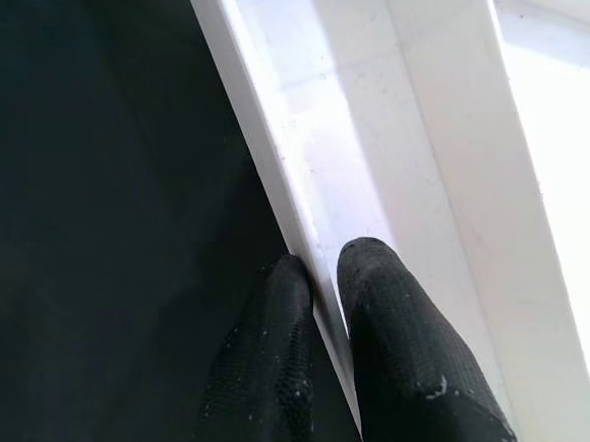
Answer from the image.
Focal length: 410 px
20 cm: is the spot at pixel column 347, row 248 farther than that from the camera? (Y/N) N
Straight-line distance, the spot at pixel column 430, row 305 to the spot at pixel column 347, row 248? 2.2 cm
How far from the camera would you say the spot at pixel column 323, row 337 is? 9.5 cm
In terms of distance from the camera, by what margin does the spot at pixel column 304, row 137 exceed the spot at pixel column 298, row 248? 6.4 cm
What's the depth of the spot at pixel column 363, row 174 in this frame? 16.9 cm
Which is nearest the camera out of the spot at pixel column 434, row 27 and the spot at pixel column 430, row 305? the spot at pixel column 430, row 305
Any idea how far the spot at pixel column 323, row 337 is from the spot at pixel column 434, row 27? 13.4 cm
